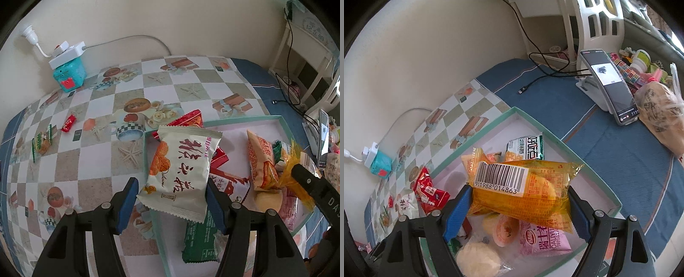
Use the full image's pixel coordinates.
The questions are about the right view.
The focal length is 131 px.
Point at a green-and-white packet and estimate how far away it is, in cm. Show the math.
Pixel: (527, 147)
Edges: (506, 148), (543, 146)
Apparent size = √((543 − 506)² + (148 − 146)²) = 37 px
True size ≈ 5.2 cm
Distance = focal length × true size / apparent size = 131 × 5.2 / 37 = 18.4 cm
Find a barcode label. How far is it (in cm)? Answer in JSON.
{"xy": [501, 178], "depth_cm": 10.1}
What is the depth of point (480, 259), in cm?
10.6
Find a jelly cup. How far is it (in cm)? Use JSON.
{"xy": [505, 232], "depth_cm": 13.3}
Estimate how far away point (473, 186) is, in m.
0.110
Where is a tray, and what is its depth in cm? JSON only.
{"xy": [548, 132], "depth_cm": 18.7}
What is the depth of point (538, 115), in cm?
24.6
